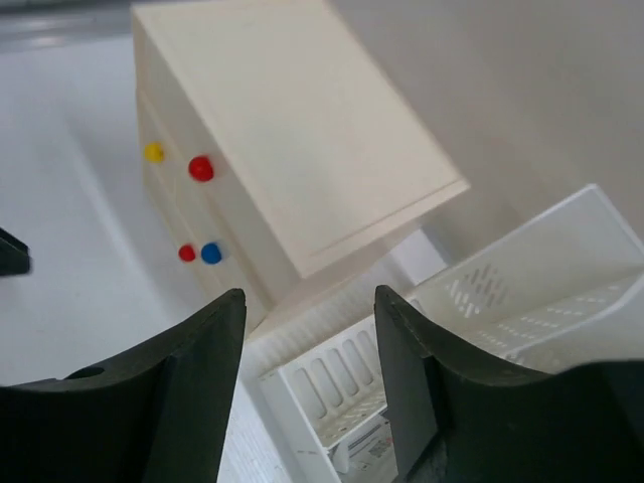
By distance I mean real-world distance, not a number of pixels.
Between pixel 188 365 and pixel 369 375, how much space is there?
1.375 feet

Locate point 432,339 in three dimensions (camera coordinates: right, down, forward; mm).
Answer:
(25, 22, 93)

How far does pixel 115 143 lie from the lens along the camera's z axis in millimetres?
487

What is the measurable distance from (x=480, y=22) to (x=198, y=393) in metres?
0.496

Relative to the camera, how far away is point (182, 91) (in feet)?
0.871

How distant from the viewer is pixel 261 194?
248mm

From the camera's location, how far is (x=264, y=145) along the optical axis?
0.265m

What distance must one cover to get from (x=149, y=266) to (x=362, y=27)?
440mm

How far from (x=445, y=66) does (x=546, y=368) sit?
372 millimetres

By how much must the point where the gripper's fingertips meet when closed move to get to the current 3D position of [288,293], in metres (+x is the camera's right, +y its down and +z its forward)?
(-0.018, 0.013, 0.111)

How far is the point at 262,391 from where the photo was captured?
42.9 centimetres

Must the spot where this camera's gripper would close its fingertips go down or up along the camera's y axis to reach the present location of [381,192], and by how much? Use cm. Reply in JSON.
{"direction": "up", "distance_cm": 5.6}

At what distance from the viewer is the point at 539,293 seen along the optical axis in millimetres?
395

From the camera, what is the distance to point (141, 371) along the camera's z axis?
0.073 m

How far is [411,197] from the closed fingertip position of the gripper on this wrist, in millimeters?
168

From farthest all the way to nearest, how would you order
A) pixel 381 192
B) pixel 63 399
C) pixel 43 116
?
pixel 43 116, pixel 381 192, pixel 63 399

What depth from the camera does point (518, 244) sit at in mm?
387

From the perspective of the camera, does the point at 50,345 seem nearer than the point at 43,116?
Yes

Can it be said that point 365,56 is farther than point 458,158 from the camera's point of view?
No

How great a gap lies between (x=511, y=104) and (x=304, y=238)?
347mm

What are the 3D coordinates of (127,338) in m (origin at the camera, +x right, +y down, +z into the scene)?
(-0.201, 0.096, 0.403)

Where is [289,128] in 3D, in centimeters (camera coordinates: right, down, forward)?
(-2.4, -8.1, 27.9)

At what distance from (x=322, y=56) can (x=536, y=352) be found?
35.6cm

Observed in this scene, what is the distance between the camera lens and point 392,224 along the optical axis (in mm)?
275

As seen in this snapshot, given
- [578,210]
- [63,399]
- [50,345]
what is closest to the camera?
[63,399]

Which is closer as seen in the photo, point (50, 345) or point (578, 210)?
point (578, 210)

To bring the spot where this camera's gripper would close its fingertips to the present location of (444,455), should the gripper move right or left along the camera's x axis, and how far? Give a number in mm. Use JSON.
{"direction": "right", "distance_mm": 26}
